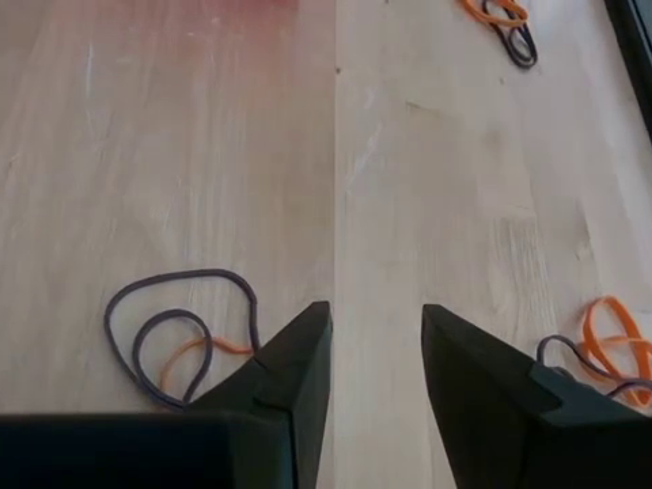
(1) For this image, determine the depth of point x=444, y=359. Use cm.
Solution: approx. 8.7 cm
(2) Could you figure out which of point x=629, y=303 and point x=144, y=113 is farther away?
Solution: point x=629, y=303
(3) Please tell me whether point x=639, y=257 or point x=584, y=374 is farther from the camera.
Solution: point x=639, y=257
